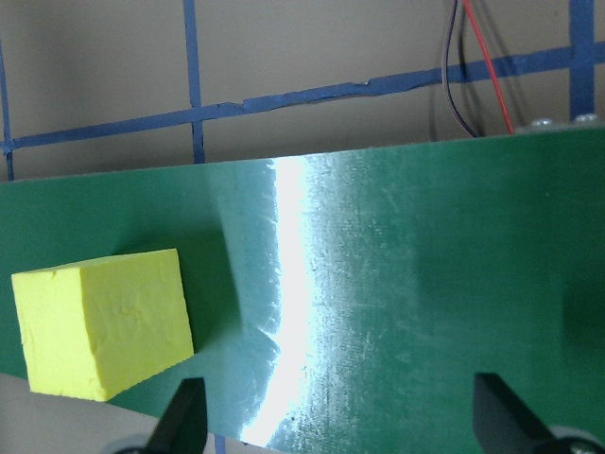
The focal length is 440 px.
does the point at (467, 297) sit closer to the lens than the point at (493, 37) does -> yes
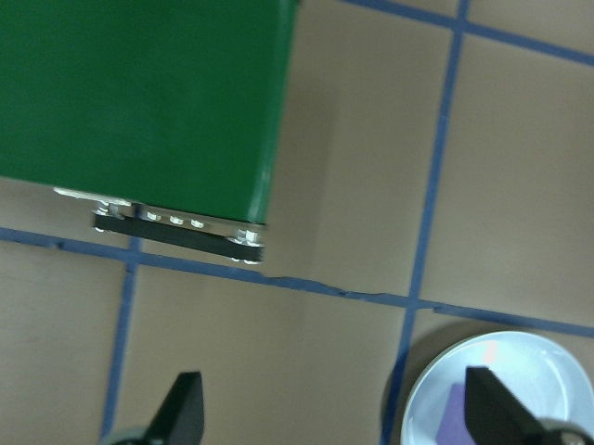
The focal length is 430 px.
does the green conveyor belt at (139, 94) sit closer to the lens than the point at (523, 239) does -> yes
